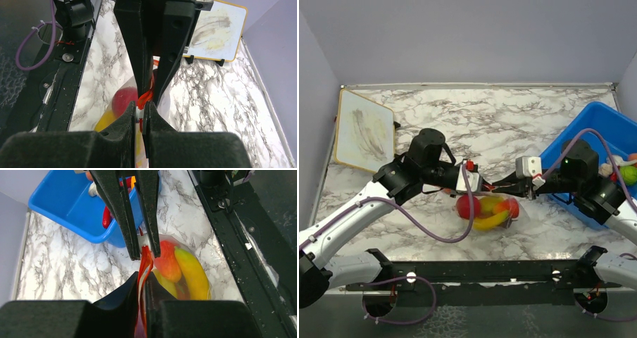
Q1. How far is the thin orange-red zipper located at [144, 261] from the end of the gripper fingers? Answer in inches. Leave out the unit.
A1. 1.4

